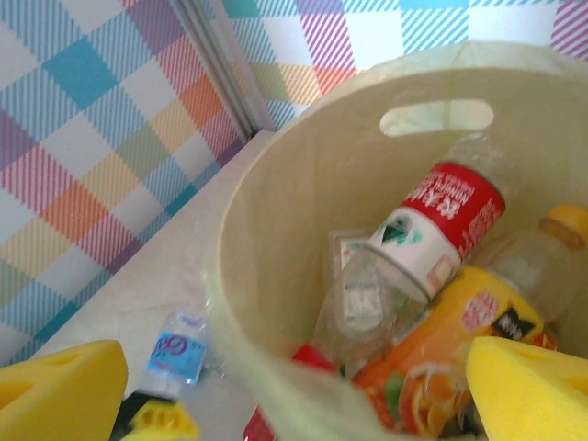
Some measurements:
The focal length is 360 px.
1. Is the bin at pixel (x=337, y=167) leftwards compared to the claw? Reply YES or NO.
NO
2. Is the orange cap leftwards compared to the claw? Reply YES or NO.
NO
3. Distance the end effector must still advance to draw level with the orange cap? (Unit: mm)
156 millimeters
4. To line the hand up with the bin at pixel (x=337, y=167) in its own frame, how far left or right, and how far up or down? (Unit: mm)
right: 40 millimeters, down: 28 millimeters
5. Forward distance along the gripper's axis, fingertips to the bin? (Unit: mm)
247 millimeters
